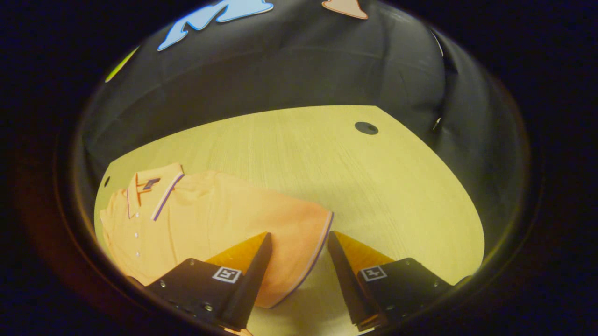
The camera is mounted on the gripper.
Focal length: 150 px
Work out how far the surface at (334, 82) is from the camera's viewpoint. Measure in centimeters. 32.9
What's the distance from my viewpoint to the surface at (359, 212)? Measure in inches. 6.0
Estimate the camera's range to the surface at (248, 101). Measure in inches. 12.9
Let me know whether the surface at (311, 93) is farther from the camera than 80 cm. No.
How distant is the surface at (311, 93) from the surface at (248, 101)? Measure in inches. 6.6
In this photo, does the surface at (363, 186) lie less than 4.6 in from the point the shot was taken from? No.
